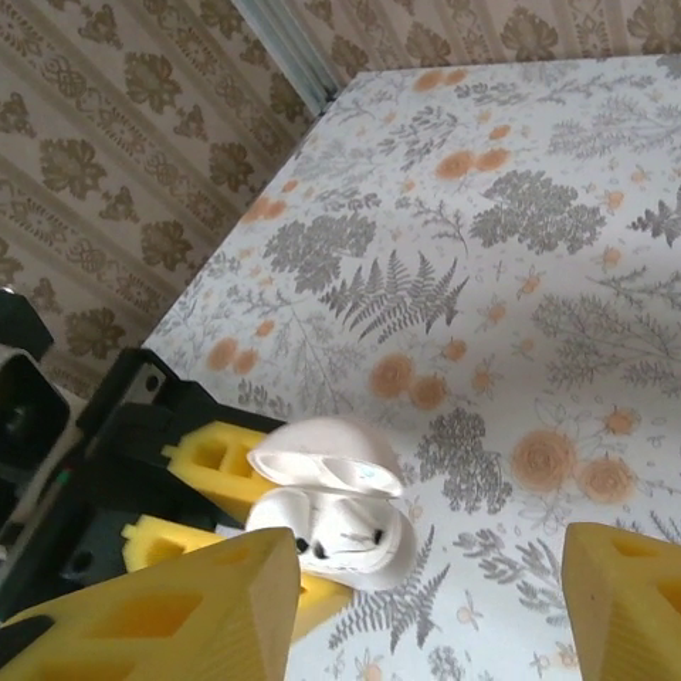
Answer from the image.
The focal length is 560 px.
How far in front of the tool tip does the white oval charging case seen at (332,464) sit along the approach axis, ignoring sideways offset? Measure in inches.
2.1
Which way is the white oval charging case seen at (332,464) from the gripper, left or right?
left
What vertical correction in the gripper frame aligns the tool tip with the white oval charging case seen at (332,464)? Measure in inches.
down by 0.9
